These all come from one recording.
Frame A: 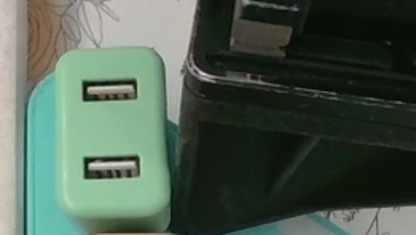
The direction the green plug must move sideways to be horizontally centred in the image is right.
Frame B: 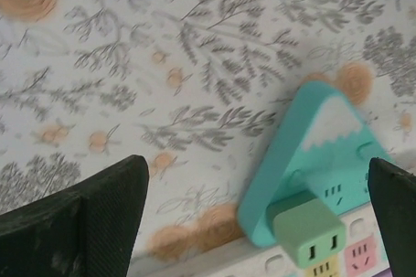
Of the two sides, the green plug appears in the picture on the right.
